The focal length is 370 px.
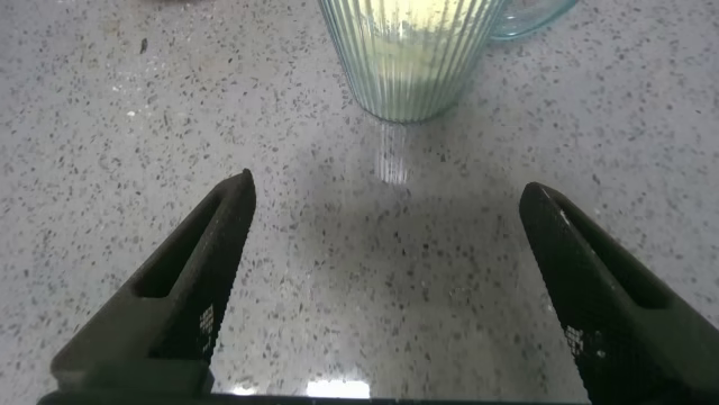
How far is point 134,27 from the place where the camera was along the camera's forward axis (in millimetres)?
239

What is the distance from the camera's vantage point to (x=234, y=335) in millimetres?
194

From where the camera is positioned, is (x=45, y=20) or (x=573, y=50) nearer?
(x=573, y=50)

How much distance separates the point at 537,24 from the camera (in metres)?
0.212

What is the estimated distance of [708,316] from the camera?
17.6 centimetres

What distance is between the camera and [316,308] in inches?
7.61

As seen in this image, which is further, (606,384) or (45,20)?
(45,20)

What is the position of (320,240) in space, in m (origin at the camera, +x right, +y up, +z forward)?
(-0.020, -0.018, 0.200)

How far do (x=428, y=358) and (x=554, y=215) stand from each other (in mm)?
113

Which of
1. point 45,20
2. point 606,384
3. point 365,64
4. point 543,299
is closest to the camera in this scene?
point 606,384

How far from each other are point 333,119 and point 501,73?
3.99 inches

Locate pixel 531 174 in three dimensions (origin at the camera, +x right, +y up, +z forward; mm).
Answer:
(95, 17, 197)

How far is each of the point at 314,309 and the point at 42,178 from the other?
18.8 centimetres

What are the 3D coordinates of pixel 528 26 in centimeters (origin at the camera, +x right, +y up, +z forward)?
(10.1, 10.6, 21.2)

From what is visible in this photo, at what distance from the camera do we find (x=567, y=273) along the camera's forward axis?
0.094 metres

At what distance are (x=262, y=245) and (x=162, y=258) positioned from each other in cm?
12.0

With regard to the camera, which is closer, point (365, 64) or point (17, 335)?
point (365, 64)

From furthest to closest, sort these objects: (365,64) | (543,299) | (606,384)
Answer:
(543,299) → (365,64) → (606,384)

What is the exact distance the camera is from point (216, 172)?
21.3 centimetres

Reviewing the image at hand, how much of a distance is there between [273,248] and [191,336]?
0.125m

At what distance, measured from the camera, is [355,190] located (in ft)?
0.669

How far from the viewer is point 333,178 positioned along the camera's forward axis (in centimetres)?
20.7

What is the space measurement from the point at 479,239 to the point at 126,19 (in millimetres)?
264
